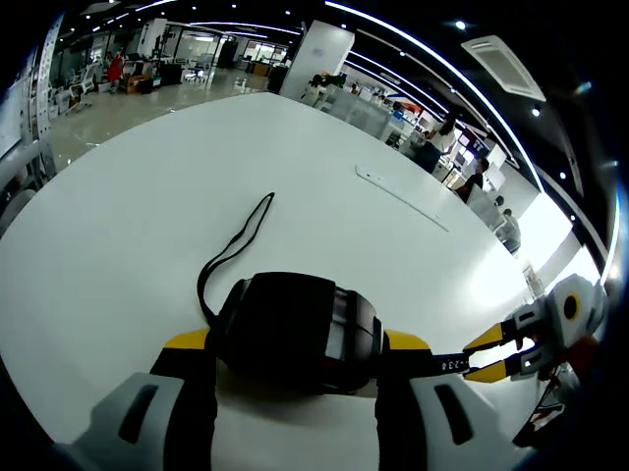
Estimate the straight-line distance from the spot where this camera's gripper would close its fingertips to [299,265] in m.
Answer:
0.093

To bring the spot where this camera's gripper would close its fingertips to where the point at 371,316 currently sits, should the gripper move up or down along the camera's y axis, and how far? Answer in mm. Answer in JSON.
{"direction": "up", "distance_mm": 22}

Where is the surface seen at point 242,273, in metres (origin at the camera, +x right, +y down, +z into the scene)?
(-0.055, 0.030, 0.172)

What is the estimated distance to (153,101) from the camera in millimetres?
2050

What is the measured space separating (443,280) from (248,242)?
1.034 ft

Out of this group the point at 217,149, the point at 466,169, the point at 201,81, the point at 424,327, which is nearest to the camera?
the point at 424,327

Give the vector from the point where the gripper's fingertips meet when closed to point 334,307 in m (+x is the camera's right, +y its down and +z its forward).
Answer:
(0.008, -0.030, -0.034)

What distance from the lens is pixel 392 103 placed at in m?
4.745

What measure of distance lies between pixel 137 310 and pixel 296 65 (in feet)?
17.991

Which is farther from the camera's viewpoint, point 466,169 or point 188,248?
point 466,169

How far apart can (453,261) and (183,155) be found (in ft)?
1.753

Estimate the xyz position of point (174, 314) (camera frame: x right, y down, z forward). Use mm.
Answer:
(-97, 56, 124)

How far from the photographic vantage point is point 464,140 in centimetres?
237.3

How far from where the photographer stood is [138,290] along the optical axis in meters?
0.119

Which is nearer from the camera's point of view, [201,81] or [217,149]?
[217,149]

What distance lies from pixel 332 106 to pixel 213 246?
5.115 feet

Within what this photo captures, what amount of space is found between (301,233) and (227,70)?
6.808m

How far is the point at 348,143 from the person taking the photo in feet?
1.923

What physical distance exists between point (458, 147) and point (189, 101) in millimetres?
4522

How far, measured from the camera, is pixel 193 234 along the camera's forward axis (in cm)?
17.6

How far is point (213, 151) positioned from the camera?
282 millimetres

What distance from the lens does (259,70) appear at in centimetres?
444.1

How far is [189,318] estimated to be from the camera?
0.127 m

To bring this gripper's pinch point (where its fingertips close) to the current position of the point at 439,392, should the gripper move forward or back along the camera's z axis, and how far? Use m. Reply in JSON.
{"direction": "back", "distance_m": 0.069}

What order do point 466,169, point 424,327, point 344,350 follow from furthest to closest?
point 466,169
point 424,327
point 344,350

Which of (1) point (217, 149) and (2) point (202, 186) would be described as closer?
(2) point (202, 186)

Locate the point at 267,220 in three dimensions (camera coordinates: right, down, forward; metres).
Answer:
(-0.042, -0.021, 0.227)
